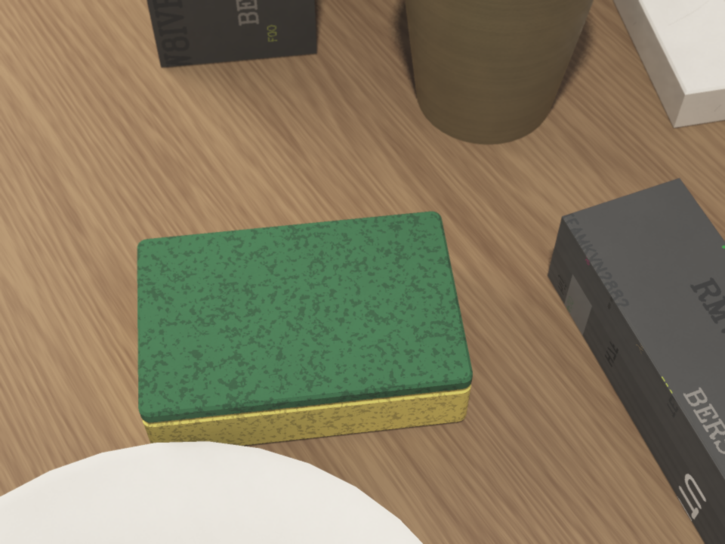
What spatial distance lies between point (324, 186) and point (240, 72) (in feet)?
0.23

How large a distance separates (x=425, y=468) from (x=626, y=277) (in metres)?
0.09

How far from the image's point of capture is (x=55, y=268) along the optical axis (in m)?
0.41

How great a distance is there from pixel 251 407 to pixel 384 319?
5.2 centimetres

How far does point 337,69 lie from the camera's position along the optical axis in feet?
1.54

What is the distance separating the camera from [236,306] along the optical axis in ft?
1.20

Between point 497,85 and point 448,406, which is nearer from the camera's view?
point 448,406

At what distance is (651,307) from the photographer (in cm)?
35.7

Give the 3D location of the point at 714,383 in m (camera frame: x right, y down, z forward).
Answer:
(0.108, 0.034, 0.341)

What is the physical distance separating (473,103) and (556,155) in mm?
44

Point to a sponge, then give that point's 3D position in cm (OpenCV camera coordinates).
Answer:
[300, 332], at (-2.0, 2.0, 36.1)

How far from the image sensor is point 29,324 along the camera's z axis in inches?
15.65

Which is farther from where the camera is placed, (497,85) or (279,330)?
(497,85)

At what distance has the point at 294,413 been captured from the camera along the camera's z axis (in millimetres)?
354

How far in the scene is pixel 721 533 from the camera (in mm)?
337

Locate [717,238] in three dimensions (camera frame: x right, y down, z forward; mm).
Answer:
(119, -11, 372)

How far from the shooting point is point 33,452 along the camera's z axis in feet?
1.21

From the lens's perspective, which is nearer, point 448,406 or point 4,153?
point 448,406
